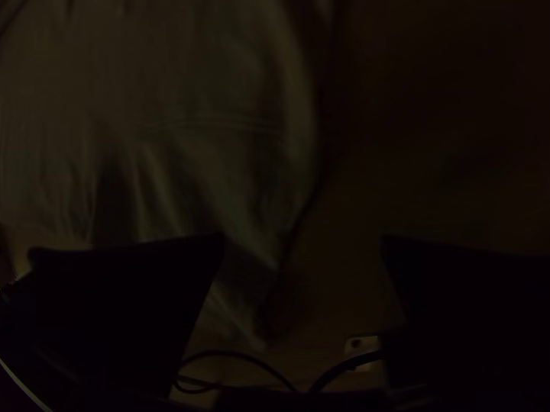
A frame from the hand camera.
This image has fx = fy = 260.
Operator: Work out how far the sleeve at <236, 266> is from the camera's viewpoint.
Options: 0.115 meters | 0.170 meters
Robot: 0.170 meters
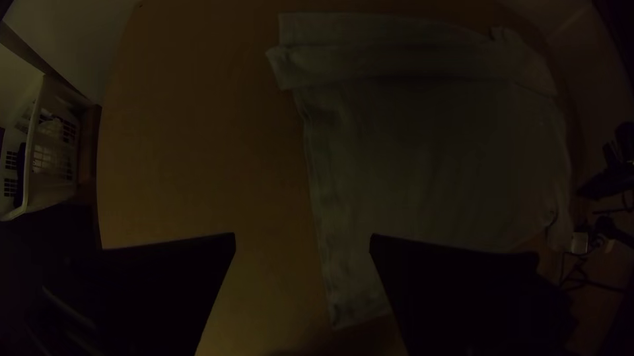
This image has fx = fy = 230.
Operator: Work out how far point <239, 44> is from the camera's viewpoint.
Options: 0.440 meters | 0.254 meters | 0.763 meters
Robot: 0.254 meters
